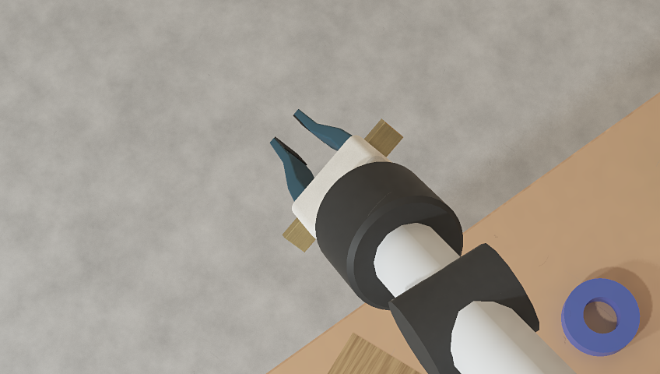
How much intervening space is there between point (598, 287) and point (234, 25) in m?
1.142

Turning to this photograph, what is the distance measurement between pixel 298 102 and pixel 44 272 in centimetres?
46.4

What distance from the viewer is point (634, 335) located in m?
1.218

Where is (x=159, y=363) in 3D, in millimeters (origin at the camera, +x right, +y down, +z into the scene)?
(-251, 259, 2102)

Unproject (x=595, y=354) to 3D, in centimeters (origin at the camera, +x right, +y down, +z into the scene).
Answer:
(22.7, 14.3, 122.4)

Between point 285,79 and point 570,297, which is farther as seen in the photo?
point 285,79

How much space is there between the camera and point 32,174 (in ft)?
7.179

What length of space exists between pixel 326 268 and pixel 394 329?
896 millimetres

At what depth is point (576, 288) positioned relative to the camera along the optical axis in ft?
4.037

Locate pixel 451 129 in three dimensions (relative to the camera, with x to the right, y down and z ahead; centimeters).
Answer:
(18.7, -8.8, 219.4)

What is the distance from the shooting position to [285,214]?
7.092 ft

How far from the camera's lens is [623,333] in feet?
3.997

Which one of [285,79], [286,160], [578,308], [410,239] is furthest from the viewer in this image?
[285,79]

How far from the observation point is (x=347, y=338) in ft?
4.073

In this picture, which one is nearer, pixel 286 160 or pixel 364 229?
pixel 364 229

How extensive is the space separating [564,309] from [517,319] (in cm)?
52.5

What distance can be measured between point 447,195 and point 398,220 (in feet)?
4.519

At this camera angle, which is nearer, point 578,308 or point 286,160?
point 286,160

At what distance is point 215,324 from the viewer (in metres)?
2.116

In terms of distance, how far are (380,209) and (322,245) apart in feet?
0.189

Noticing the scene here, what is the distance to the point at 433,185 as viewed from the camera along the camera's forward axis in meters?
2.170

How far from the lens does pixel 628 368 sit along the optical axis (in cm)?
122.9

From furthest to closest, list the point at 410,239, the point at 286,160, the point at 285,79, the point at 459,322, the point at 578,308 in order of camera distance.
the point at 285,79
the point at 578,308
the point at 286,160
the point at 410,239
the point at 459,322
